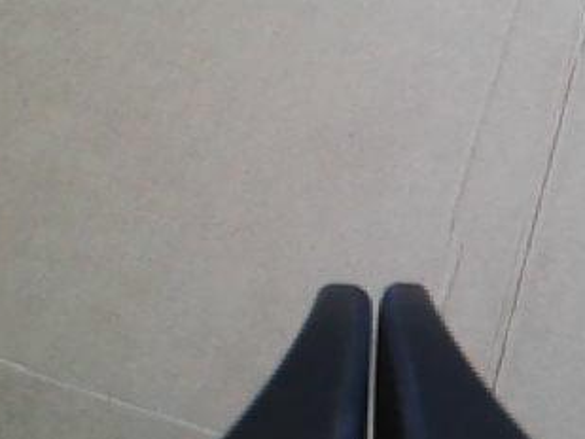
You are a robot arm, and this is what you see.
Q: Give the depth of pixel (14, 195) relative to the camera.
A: 0.268 m
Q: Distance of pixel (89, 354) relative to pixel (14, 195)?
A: 0.052 m
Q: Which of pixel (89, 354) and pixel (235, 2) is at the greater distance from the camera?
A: pixel (235, 2)
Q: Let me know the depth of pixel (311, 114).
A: 0.269 m
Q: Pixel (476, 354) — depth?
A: 0.238 m
